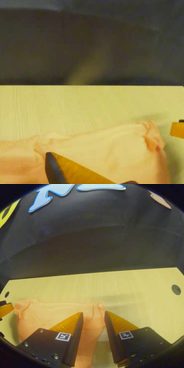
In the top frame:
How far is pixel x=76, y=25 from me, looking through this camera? Depth: 30.9 cm.
